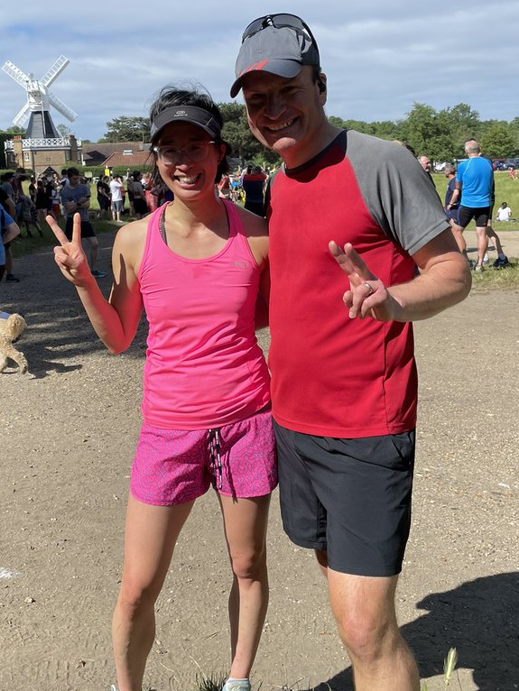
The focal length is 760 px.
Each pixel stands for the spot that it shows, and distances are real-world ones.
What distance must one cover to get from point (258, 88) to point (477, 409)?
463cm

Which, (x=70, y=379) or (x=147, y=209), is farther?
(x=147, y=209)

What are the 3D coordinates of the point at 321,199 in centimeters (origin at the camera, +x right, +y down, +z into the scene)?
(17, -40, 206)

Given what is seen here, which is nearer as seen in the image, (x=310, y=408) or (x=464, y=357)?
(x=310, y=408)

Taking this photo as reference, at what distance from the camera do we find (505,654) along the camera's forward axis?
3.20 meters

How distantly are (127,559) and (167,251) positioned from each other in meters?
0.98

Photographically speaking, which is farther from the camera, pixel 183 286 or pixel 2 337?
pixel 2 337

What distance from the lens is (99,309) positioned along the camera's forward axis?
2484mm

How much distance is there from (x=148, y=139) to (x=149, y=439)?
3.16ft

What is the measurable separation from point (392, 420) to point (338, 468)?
0.20 metres

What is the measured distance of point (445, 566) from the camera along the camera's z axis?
390 centimetres

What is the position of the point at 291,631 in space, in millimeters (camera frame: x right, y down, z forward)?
(130, 1197, 3347)

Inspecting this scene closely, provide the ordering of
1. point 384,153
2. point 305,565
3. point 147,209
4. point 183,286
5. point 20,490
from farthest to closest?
point 147,209, point 20,490, point 305,565, point 183,286, point 384,153

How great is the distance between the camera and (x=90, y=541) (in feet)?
13.5

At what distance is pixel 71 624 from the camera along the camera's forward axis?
337 centimetres

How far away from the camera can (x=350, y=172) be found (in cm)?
203

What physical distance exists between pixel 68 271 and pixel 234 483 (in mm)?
854

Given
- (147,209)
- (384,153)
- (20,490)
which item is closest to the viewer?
(384,153)

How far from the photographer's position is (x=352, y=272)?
1.84 meters

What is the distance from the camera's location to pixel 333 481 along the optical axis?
2.13 m

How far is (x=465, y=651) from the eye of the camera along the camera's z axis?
3.22 metres

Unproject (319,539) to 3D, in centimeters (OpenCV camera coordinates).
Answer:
(17, 56, 228)

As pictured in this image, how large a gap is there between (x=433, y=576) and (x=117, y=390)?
3.94 metres
